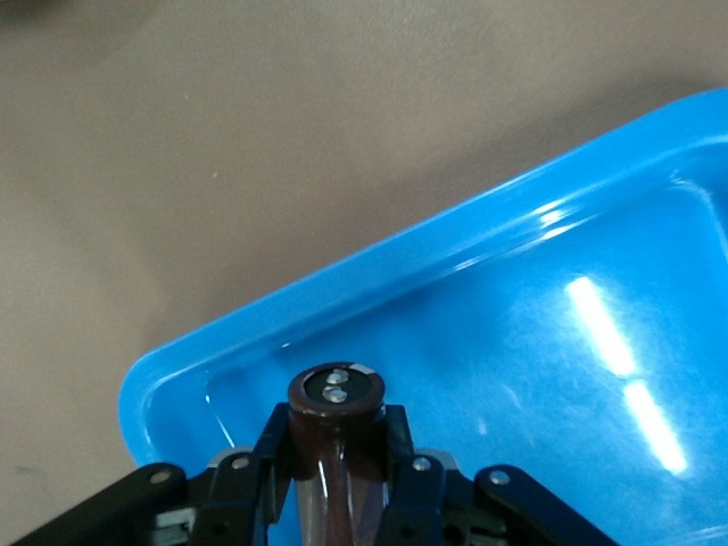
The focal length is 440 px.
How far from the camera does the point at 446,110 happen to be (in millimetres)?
158

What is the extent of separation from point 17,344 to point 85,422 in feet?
0.177

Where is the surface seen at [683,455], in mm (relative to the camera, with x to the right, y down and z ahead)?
(118, 67, 164)

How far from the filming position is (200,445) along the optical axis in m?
0.198

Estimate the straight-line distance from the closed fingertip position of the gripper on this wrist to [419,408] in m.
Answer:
0.038

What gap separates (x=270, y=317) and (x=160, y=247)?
0.077 metres

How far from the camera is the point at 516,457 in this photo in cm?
17.9

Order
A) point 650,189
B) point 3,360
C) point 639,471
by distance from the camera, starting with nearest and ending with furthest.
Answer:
point 650,189
point 639,471
point 3,360

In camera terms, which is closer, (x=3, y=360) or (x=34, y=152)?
(x=34, y=152)

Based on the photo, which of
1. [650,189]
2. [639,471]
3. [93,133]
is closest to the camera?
[650,189]

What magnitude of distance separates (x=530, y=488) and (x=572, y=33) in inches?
5.52

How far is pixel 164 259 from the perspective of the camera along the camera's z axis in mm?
197

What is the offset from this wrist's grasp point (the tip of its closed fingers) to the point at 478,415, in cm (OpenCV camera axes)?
(5.5, -0.6, 1.4)

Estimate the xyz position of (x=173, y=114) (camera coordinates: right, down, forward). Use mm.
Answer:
(-80, -68, 181)

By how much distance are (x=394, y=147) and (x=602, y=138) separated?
0.071 m

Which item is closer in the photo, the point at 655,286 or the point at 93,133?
the point at 655,286

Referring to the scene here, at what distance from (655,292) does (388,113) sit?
0.376ft

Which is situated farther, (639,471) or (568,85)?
(639,471)

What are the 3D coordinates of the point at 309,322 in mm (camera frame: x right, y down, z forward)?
(-20, 16, 154)

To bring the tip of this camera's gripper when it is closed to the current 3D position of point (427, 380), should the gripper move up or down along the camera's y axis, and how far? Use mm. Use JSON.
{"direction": "up", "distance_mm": 21}

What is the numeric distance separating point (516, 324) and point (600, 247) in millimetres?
40

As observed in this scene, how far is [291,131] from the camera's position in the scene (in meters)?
0.172

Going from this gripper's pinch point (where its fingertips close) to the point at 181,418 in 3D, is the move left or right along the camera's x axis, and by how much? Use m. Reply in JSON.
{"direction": "left", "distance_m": 0.071}

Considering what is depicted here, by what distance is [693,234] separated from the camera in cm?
14.7

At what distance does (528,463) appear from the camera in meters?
0.179

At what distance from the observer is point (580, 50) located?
0.475 feet

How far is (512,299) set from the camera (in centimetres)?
16.5
